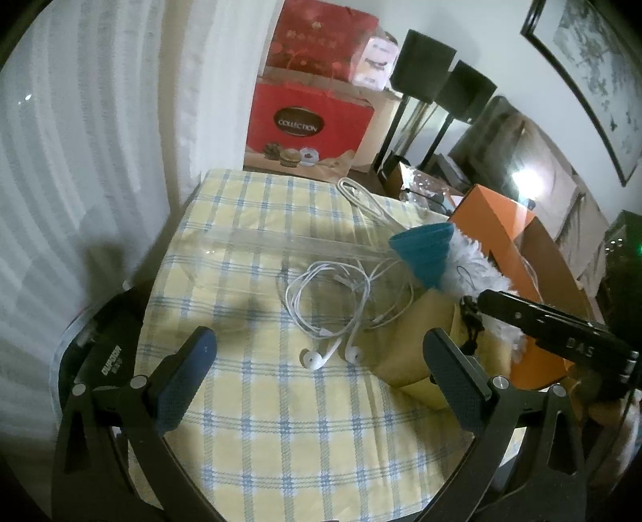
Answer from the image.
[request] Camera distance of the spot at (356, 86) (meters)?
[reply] That's 0.520 m.
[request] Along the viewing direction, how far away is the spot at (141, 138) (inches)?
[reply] 8.3 in, roughly.
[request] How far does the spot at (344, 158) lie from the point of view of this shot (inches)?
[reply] Looks like 23.3 in.
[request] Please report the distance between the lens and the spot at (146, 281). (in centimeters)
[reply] It's about 38.4 cm away.
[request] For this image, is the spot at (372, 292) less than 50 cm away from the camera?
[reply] yes
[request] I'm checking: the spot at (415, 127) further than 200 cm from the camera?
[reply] no
